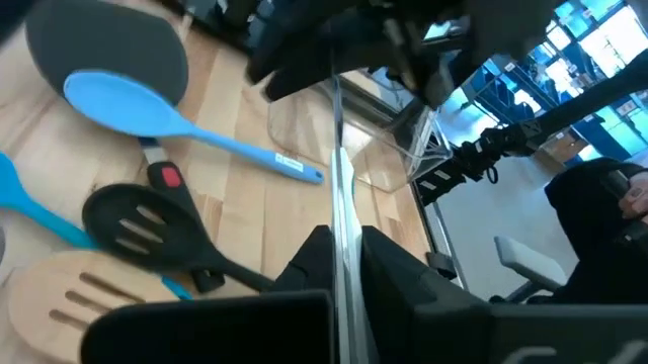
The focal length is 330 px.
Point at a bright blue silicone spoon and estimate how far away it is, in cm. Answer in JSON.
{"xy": [106, 96], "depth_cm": 27.7}
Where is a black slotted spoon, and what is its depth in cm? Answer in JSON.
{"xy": [140, 226], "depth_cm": 23.8}
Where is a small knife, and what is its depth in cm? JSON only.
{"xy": [165, 178], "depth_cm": 27.3}
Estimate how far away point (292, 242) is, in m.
0.343
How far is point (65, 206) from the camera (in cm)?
23.5
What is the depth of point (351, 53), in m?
0.183
